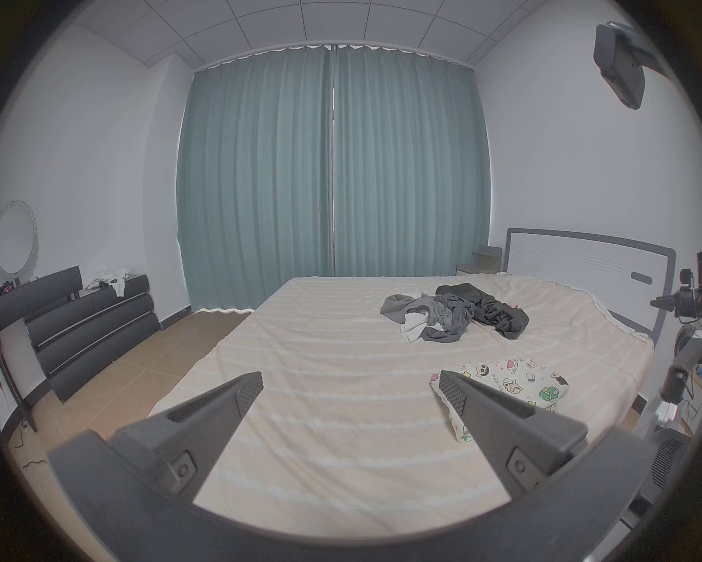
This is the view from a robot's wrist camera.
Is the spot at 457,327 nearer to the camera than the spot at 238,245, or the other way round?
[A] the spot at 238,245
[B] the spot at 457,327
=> B
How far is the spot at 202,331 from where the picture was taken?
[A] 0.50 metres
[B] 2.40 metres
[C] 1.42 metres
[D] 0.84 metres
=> C
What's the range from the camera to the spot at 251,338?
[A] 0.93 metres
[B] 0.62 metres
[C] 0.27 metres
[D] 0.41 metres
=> B
